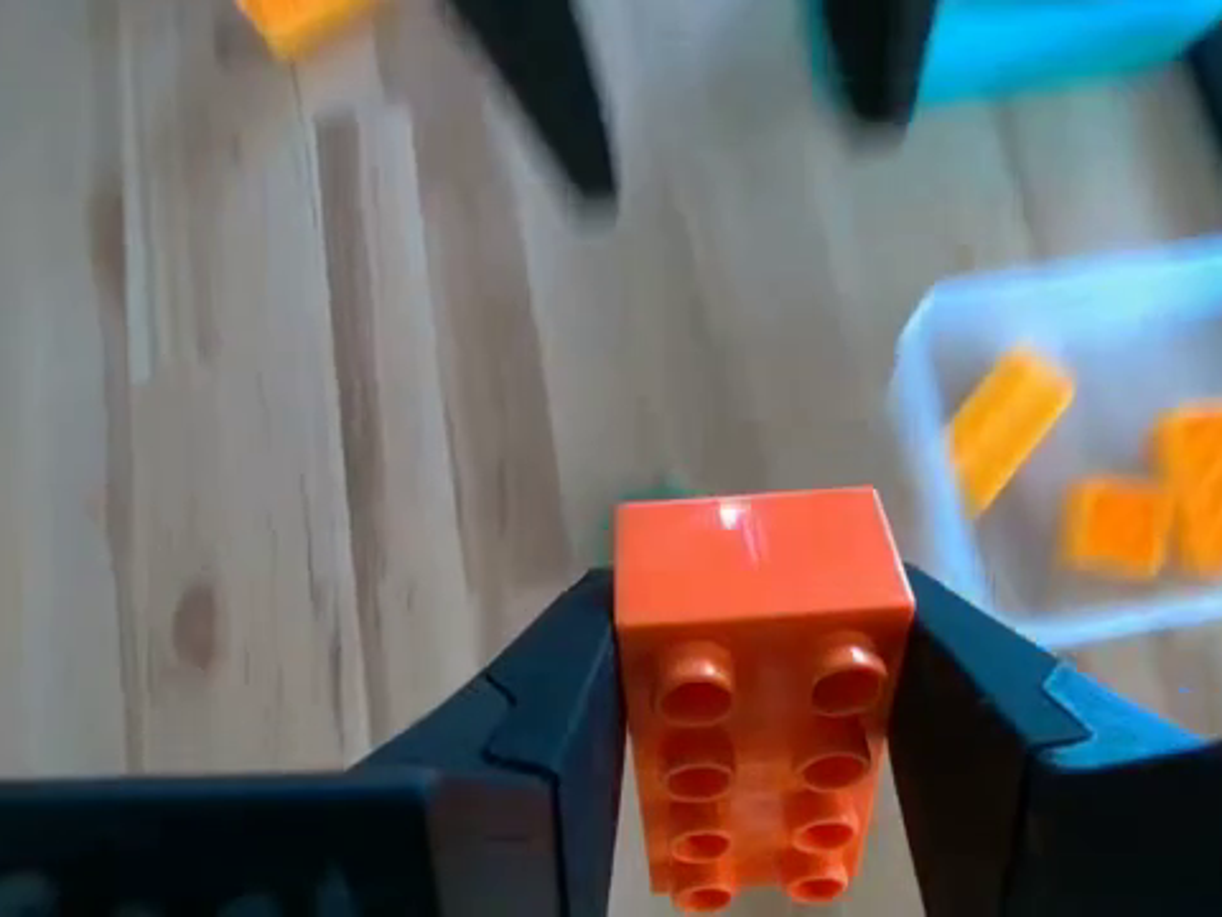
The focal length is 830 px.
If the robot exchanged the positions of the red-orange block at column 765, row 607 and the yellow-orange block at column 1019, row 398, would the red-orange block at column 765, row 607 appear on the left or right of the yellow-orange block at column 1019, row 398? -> Right.
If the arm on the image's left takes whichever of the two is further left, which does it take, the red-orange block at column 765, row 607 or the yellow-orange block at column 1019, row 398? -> The red-orange block.
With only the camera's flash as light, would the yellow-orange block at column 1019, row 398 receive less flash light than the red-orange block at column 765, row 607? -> Yes.
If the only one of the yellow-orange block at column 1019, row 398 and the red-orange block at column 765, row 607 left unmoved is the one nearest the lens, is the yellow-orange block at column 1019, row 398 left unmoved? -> No.
